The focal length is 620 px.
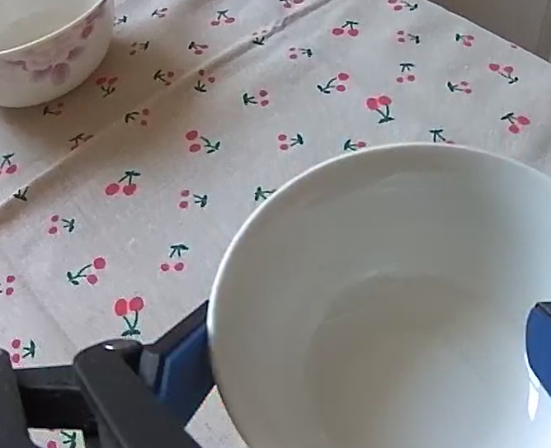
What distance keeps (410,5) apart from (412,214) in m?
0.215

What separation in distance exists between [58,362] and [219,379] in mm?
113

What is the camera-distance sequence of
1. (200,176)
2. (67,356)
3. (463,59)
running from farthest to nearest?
(463,59), (200,176), (67,356)

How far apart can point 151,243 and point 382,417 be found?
0.132 meters

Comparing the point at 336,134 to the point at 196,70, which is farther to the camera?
the point at 196,70

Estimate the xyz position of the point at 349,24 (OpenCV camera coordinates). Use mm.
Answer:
(39, -110, 327)

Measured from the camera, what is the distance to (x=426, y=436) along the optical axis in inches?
5.86

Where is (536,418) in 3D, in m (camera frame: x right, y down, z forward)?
(0.065, 0.052, 0.144)

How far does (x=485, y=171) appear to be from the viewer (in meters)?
0.158

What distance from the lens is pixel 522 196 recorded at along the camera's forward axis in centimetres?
15.7

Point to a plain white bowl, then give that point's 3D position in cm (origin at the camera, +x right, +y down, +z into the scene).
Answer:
(432, 272), at (4.3, 1.4, 16.7)

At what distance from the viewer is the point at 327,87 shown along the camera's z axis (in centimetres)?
29.8

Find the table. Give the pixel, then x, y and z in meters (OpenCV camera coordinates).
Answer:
[224,124], at (-0.024, -0.046, 0.287)

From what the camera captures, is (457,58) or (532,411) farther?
(457,58)

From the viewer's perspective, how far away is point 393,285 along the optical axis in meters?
0.167

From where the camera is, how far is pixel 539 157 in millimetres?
262

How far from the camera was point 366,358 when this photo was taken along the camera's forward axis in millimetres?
159

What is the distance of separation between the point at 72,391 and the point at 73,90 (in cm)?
24.8

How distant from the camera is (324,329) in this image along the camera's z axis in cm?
16.1
